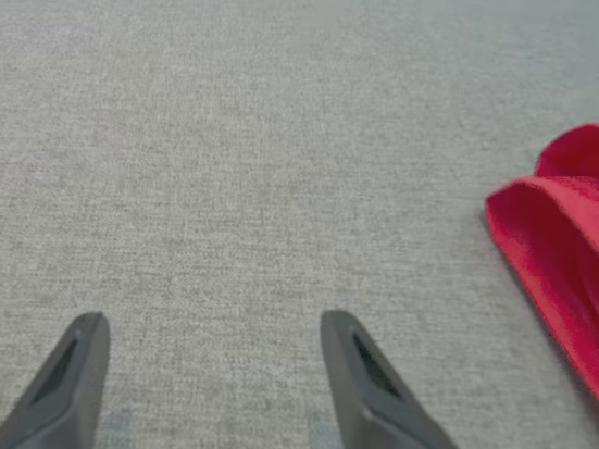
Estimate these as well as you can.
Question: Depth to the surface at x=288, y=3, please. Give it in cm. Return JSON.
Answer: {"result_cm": 30.5}

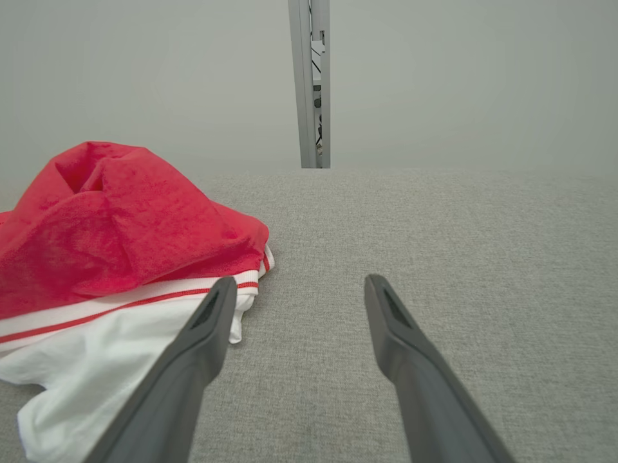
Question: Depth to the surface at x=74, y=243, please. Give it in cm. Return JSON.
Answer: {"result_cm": 16.9}

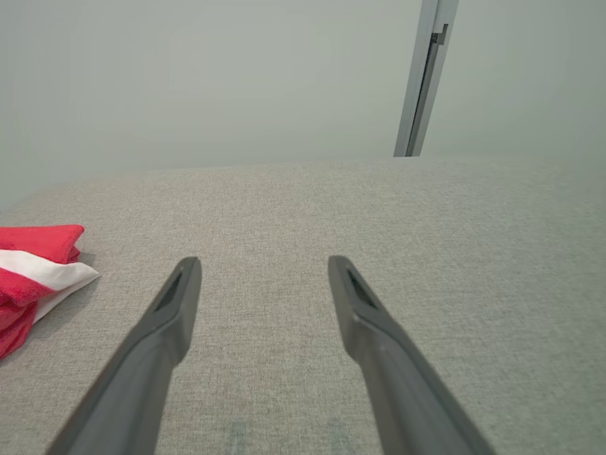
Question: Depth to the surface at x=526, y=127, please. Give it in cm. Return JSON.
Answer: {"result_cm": 74.8}

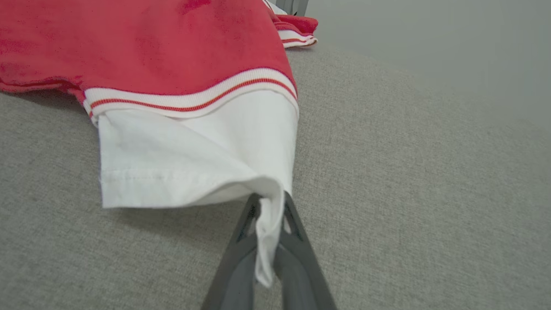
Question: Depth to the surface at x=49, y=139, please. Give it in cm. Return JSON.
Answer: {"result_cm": 14.7}

